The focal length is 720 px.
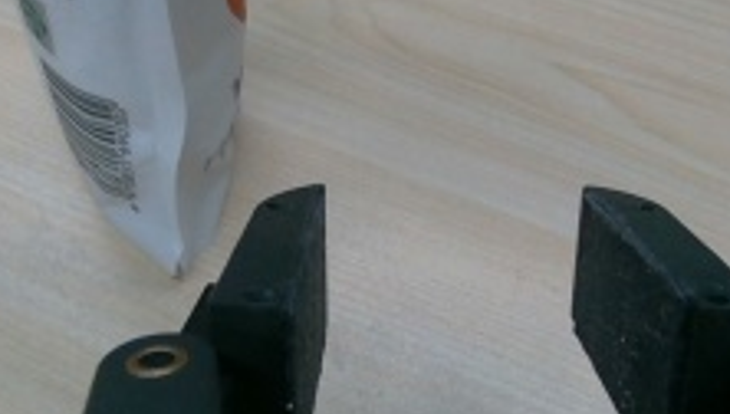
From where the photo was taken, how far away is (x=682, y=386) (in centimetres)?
7.3

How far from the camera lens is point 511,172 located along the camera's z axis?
0.204m

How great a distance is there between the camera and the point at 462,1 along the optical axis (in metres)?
0.254

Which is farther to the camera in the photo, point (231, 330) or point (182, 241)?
point (182, 241)

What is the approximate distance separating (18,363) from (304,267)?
0.360ft

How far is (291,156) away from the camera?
0.204 metres

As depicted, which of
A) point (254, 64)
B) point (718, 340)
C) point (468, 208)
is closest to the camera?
point (718, 340)

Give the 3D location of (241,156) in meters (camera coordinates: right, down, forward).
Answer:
(-0.034, -0.014, 0.202)

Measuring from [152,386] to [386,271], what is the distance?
118 mm

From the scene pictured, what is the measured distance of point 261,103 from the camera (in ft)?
0.710

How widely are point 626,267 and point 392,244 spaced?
0.338 ft

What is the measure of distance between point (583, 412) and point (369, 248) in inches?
2.56

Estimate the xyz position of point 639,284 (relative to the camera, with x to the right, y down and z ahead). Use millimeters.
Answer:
(32, 9, 82)

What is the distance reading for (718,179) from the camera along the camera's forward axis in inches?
8.14

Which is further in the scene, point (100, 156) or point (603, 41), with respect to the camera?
point (603, 41)

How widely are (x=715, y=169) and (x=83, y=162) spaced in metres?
0.176

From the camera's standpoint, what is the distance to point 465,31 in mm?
244

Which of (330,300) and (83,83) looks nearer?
(83,83)

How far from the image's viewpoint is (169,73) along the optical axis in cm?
14.3

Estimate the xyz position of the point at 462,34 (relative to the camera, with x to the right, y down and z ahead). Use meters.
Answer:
(0.033, -0.059, 0.243)

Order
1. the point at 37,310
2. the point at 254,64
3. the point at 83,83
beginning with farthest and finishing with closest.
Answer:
the point at 254,64, the point at 37,310, the point at 83,83

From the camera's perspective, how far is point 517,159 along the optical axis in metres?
0.207

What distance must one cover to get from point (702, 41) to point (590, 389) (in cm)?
14.8
